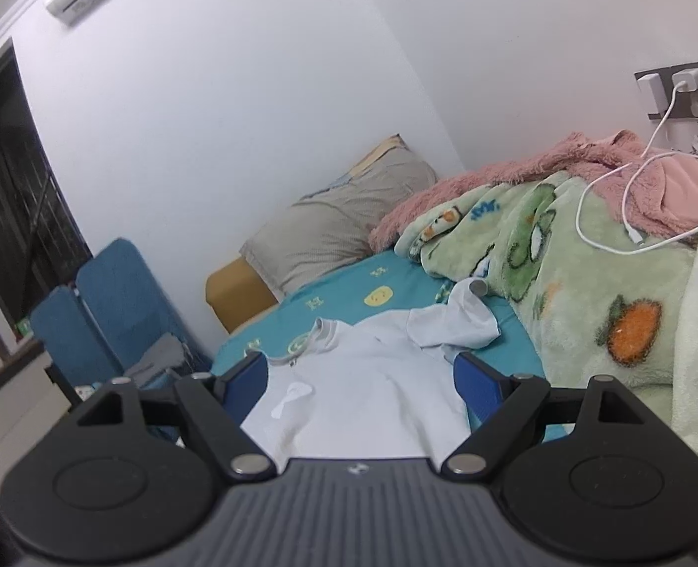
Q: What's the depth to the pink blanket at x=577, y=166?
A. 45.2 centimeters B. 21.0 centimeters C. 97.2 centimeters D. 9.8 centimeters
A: A. 45.2 centimeters
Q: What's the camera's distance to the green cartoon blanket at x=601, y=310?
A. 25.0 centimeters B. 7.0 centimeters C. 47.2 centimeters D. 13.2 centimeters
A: A. 25.0 centimeters
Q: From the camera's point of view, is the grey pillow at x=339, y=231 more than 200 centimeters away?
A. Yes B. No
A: B. No
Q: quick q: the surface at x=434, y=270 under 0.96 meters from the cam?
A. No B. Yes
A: B. Yes
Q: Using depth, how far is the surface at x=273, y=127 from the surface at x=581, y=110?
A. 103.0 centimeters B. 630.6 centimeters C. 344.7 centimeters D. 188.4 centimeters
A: A. 103.0 centimeters
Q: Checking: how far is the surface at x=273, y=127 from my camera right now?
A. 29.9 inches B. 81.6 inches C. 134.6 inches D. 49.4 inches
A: D. 49.4 inches
